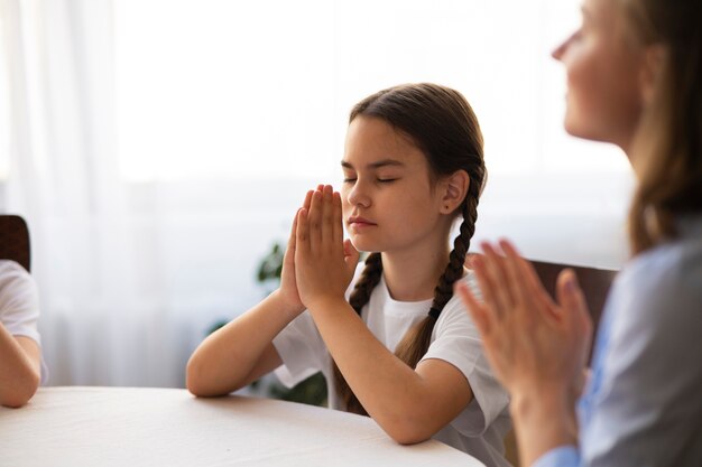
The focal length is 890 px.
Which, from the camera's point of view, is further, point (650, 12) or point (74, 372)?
point (74, 372)

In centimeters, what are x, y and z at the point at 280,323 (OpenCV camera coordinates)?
(-12, 15, 152)

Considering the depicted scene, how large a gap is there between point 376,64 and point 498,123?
453 mm

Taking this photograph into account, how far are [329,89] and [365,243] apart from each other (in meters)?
1.60

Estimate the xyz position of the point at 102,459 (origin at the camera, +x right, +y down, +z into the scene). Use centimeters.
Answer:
(-33, 30, 118)

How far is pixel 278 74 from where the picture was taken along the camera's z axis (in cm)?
301

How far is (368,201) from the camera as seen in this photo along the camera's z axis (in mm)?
1502

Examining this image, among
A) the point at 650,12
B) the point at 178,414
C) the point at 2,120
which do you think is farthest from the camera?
the point at 2,120

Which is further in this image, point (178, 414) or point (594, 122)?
point (178, 414)

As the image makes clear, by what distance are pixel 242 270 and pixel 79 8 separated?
1023 millimetres

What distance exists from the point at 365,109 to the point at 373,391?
1.78 feet

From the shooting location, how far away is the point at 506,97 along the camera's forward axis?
2941 mm

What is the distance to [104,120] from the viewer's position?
9.64 feet

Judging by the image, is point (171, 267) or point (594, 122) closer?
point (594, 122)

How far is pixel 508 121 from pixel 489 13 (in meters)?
0.36

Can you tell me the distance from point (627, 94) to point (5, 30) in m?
2.47

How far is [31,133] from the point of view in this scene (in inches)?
114

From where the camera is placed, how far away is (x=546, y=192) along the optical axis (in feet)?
9.80

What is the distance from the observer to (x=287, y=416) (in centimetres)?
138

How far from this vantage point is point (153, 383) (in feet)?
10.2

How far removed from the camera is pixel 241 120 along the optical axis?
302cm

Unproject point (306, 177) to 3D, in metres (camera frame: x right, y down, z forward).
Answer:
(-0.15, -0.19, 3.07)

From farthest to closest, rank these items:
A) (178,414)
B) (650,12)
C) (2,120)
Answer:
(2,120), (178,414), (650,12)
